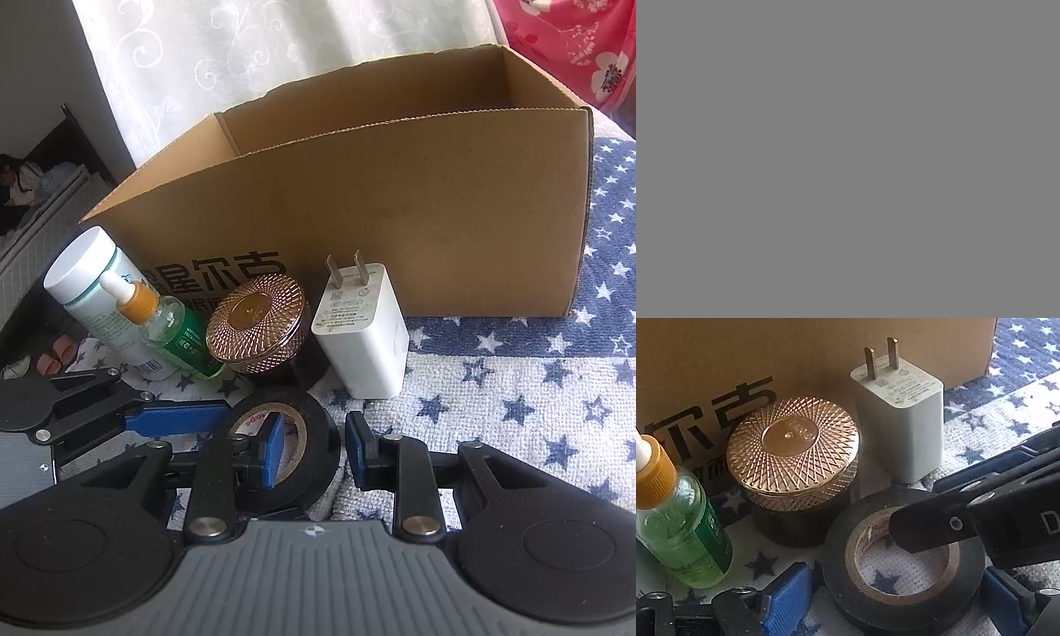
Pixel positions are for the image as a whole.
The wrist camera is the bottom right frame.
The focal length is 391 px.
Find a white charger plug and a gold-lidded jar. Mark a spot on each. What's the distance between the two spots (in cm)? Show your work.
White charger plug: at (901, 407), depth ≈ 15.6 cm
Gold-lidded jar: at (794, 459), depth ≈ 14.9 cm
Offset in the image plane ≈ 4.7 cm
Depth offset = 15.6 - 14.9 = 0.7 cm
Distance = √(offset in the image plane² + depth offset²) = √(4.7² + 0.7²) = 4.8 cm
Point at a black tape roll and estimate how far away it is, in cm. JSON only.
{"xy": [904, 608], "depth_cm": 12.3}
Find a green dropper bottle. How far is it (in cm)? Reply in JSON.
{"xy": [675, 532], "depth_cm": 12.6}
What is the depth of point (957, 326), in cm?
21.6
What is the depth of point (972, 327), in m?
0.220
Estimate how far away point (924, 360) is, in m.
0.225
